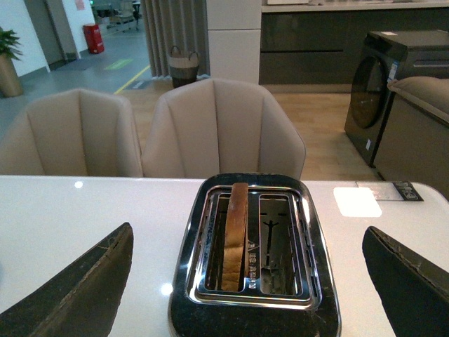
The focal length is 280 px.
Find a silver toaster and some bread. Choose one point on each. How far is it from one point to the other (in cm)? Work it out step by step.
Silver toaster: at (254, 309), depth ≈ 23.8 cm
Bread: at (235, 235), depth ≈ 27.4 cm
Offset across the image ≈ 5.7 cm
Depth offset = 27.4 - 23.8 = 3.6 cm
Total distance = √(offset across the image² + depth offset²) = √(5.7² + 3.6²) = 6.7 cm
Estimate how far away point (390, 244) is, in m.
0.087
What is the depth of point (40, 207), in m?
0.668
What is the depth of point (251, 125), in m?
0.904
